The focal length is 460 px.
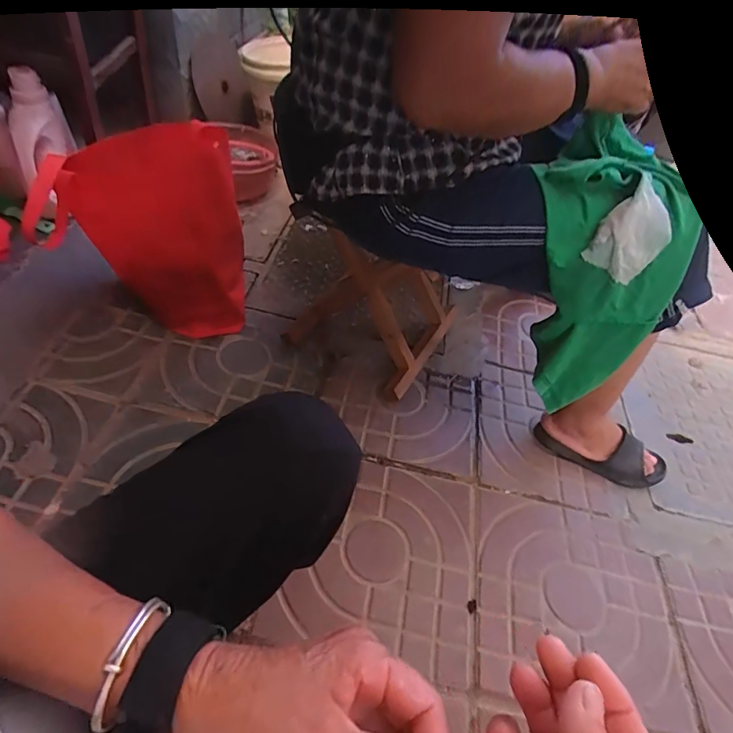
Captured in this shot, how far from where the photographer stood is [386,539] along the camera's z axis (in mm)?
715

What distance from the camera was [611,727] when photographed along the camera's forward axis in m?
0.206

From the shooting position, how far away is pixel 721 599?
0.734m

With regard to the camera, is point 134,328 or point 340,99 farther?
point 134,328

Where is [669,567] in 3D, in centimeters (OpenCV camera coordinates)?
(49.3, 32.7, 75.5)

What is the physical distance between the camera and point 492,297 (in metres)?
1.164

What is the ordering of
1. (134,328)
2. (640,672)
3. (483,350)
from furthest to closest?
(483,350) → (134,328) → (640,672)

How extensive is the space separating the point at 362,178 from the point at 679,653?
2.644ft

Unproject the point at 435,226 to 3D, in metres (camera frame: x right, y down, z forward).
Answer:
(0.089, -0.179, 0.591)

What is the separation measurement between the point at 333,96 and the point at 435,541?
63.2cm

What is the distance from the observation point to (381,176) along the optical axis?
22.96 inches

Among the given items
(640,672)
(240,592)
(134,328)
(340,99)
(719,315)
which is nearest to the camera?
(240,592)

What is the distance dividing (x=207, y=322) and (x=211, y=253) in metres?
0.141

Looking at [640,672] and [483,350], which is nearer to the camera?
[640,672]

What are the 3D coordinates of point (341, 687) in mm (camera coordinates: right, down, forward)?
(-11, 149, 215)

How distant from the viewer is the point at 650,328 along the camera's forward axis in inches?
24.82

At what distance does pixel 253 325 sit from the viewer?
0.972 meters

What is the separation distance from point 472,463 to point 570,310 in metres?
0.331

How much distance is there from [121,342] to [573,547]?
87.3 centimetres

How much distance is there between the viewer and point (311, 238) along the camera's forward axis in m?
1.312

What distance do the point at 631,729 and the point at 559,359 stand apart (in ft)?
1.772

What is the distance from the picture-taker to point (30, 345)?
818 millimetres

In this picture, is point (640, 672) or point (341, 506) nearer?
point (341, 506)
